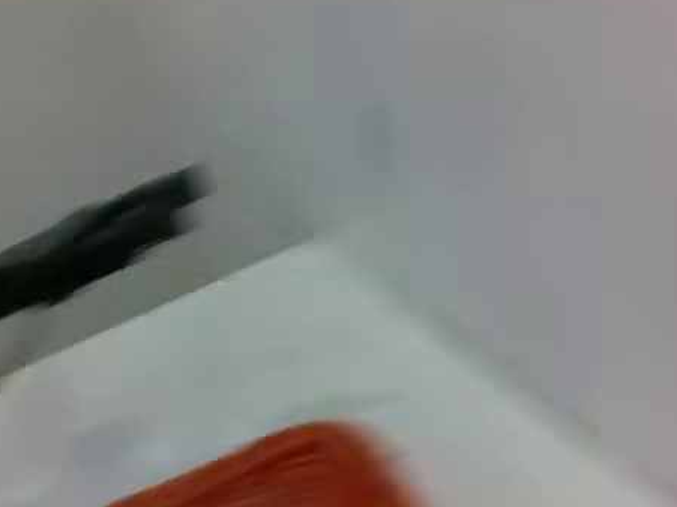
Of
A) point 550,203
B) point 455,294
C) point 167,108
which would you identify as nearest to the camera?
point 550,203

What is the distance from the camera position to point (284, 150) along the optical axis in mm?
880

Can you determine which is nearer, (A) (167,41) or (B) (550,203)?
(B) (550,203)

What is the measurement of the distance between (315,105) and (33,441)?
0.363 m

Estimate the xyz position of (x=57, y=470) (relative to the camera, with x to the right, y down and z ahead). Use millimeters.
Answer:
(-216, 167, 698)

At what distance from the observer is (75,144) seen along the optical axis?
1.097 m

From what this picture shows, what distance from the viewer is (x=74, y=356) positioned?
84.4cm

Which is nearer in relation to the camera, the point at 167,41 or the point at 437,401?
the point at 437,401

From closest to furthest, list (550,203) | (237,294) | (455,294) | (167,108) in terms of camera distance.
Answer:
1. (550,203)
2. (455,294)
3. (237,294)
4. (167,108)

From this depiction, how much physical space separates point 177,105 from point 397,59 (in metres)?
0.560

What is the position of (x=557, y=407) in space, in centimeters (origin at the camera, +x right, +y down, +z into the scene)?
(14.6, 10.3, 61.0)

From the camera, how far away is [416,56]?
1.952 feet

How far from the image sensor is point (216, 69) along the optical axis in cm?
96.1

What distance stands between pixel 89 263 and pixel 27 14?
23.78 inches

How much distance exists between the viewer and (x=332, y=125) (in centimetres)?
76.0

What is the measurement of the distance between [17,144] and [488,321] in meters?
0.658

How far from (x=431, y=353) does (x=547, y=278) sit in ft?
0.570

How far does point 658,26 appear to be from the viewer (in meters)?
0.403

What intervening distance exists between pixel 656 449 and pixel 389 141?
287mm

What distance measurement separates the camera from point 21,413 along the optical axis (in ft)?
2.571

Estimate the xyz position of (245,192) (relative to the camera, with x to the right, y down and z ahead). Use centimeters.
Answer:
(-10.7, -7.0, 104.1)

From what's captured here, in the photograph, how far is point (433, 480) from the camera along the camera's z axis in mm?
597
